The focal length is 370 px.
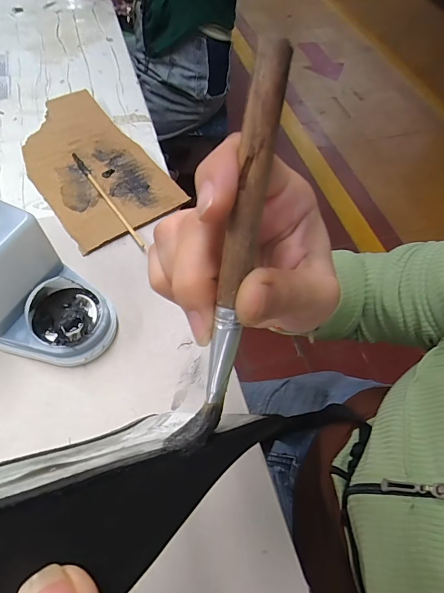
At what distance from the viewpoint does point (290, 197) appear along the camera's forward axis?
0.153m

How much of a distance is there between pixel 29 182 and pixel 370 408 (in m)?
0.506

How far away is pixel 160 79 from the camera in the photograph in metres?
0.847

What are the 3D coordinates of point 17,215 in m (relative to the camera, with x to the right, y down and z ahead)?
(-0.178, -0.070, 0.318)

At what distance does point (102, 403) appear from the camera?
339mm

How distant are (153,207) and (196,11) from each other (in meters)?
0.557

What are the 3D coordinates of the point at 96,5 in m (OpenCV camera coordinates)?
(-0.260, -0.601, 0.755)

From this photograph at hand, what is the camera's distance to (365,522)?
249 mm

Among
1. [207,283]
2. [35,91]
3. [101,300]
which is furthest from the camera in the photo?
[35,91]

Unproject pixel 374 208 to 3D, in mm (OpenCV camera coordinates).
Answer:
(712, -412, 1703)

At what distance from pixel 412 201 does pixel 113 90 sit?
5.104 feet

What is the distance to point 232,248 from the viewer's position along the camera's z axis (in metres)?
0.125

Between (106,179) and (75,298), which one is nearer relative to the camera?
(75,298)

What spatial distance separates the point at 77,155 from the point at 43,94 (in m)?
0.179

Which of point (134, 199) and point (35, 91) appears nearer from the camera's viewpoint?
point (134, 199)

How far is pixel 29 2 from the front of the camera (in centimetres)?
75.3

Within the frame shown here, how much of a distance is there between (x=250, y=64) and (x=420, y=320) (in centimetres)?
217.0

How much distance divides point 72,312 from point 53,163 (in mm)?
253

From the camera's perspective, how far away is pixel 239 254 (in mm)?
126

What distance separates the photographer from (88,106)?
555 millimetres

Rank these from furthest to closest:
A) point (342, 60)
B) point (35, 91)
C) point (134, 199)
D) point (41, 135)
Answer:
point (342, 60), point (35, 91), point (41, 135), point (134, 199)

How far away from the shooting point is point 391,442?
0.259 metres
